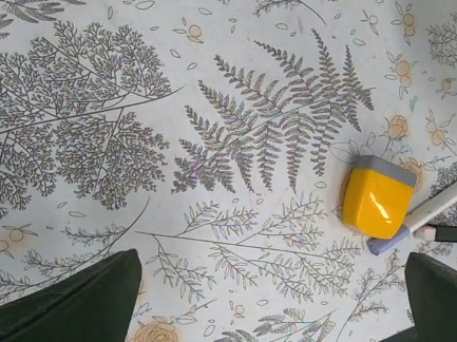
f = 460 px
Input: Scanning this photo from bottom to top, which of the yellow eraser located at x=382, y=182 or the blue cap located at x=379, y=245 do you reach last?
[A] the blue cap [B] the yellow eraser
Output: B
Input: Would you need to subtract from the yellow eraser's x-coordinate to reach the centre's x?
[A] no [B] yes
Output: B
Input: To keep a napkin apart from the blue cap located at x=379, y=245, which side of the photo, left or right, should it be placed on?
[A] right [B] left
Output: B
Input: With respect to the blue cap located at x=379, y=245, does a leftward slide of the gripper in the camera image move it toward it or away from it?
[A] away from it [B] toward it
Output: A
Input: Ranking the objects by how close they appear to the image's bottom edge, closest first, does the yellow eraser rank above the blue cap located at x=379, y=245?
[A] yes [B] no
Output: B
